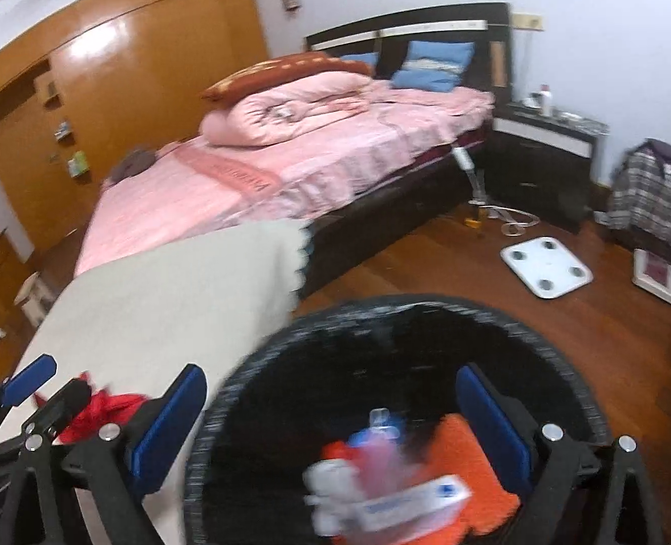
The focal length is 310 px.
So how far away from us is the spot at pixel 389,101 in this picture in inches? Reply in plain English. Somewhere near 54.2 in.
So how far away from us is the spot at pixel 540,218 in this picture in inches? Reply in plain English. Somewhere near 46.0 in.
So how far away from us is the spot at pixel 326,318 in this picture in inches? Reply in plain English. Somewhere near 10.8 in.
